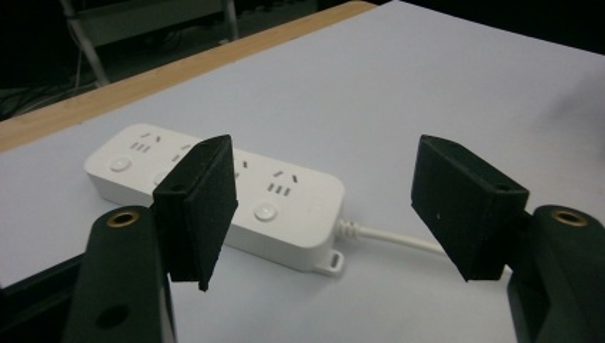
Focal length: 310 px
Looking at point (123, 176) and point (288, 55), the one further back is point (288, 55).
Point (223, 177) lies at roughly 10 cm from the camera.
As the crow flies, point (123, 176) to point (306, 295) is 16 cm.
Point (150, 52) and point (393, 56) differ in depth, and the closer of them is point (393, 56).
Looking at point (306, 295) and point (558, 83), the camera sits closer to point (306, 295).
